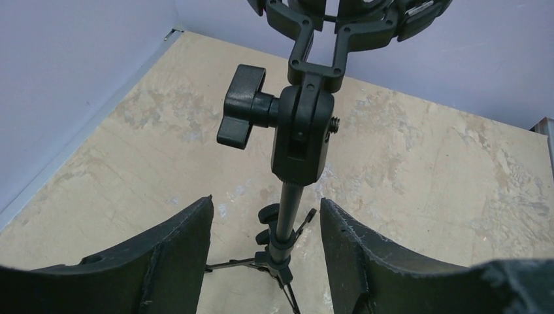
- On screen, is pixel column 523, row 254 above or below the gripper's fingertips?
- In the image, pixel column 523, row 254 is below the gripper's fingertips.
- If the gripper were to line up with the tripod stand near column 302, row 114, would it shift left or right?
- Horizontally, the tripod stand near column 302, row 114 is offset from the gripper to the right.
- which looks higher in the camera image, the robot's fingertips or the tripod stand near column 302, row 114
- The tripod stand near column 302, row 114 is higher in the camera image.
